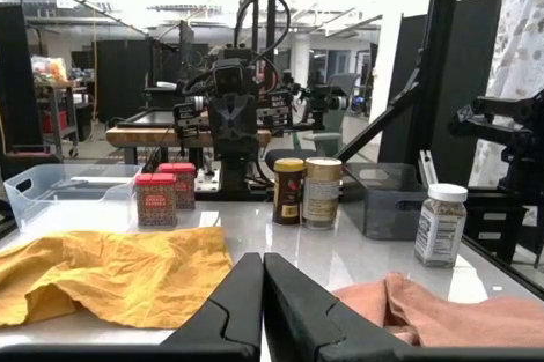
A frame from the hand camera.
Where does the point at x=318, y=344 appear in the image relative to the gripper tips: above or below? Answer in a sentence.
In the image, the point at x=318, y=344 is below the gripper tips.
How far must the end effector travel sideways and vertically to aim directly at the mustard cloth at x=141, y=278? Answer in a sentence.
The planar move that aligns the end effector with the mustard cloth is 119 millimetres left and 181 millimetres down.
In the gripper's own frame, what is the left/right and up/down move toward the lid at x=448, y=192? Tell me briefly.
Move the gripper 263 millimetres right and 88 millimetres down.
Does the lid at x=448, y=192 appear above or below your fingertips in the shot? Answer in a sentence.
The lid at x=448, y=192 appears above the fingertips in the shot.
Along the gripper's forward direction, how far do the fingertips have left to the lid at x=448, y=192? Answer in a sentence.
Along the tool axis, the lid at x=448, y=192 sits beyond the tool tip by 352 millimetres.
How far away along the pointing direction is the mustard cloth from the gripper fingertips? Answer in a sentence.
In the pointing direction, the distance still to close between the jaws and the mustard cloth is 302 millimetres.
